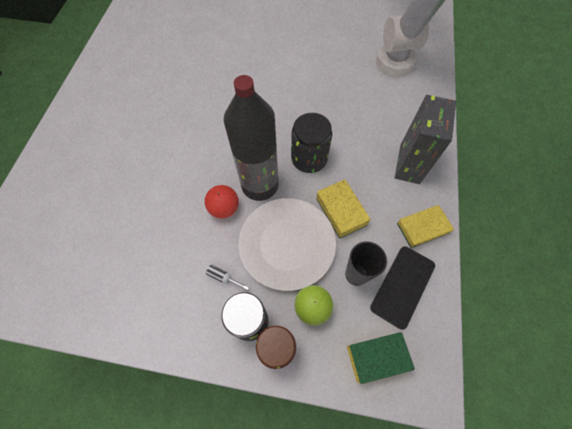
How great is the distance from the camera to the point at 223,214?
70.3cm

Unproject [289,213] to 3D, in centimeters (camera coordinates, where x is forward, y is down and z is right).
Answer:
(74.2, -0.2, 0.9)

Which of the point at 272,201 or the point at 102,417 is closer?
the point at 272,201

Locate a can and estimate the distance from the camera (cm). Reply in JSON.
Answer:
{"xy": [244, 316], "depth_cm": 55.5}

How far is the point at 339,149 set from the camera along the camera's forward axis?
32.29 inches

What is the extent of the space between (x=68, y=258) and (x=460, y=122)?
6.095ft

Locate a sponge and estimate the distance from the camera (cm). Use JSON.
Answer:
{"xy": [425, 226], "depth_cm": 71.0}

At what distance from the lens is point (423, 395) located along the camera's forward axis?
0.60 meters

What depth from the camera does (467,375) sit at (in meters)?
1.29

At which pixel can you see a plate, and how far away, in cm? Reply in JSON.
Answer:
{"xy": [287, 244], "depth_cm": 71.7}

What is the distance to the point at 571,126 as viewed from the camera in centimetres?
176.9

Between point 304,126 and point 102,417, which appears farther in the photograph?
point 102,417

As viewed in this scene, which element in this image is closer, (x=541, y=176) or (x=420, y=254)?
(x=420, y=254)

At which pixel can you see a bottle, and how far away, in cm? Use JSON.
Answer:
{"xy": [252, 140], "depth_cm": 55.7}

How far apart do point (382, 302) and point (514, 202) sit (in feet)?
4.31

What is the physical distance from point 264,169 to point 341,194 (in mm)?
187

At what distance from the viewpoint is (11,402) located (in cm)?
126.9

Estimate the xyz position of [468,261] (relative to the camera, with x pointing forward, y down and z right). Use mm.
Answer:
(1477, 207, 808)

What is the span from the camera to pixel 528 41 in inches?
79.94

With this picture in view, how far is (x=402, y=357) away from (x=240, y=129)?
0.48 m

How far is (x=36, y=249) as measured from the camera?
2.364 feet
